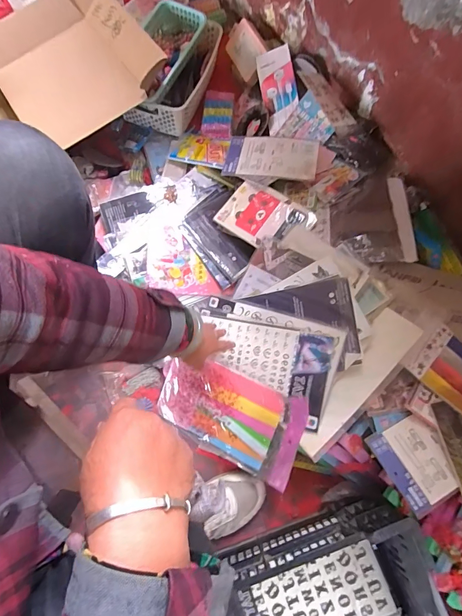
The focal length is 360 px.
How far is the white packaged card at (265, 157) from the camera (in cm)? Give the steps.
Edge pixels: (225, 156), (317, 164)
Real size ~ 19.8 cm
Size in pixels = sqrt((317 - 225)**2 + (164 - 156)**2) = 92 px
Distance from the camera = focal length * real size / size in pixels = 360 * 19.8 / 92 = 77.5 cm
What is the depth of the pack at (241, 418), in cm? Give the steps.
Edge pixels: (161, 389), (299, 446)
Real size ~ 27.5 cm
Size in pixels = sqrt((299 - 161)**2 + (446 - 389)**2) = 149 px
Distance from the camera = focal length * real size / size in pixels = 360 * 27.5 / 149 = 66.4 cm
